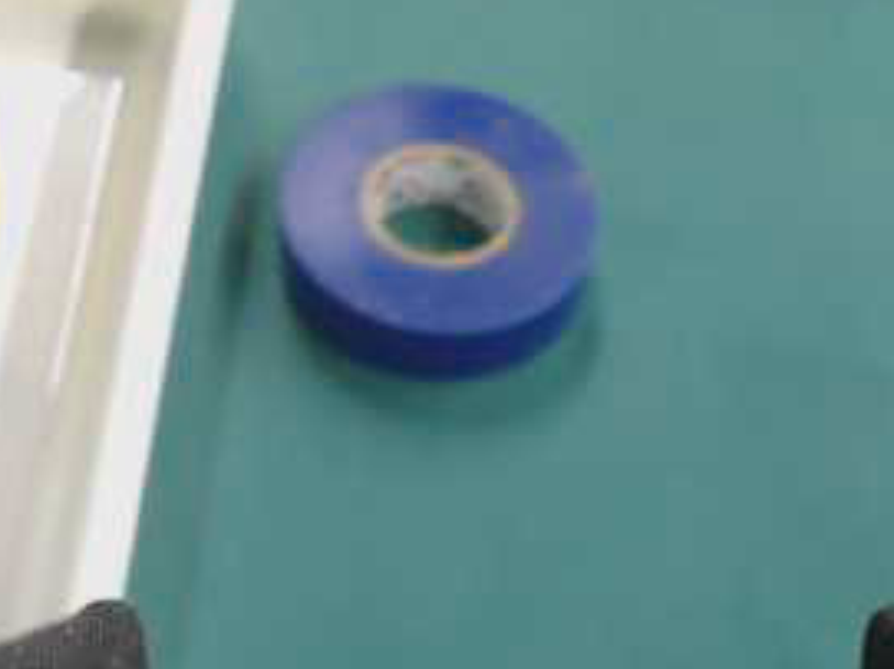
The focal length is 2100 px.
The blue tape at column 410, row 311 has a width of 0.073 m.
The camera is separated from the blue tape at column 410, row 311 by 0.475 m.
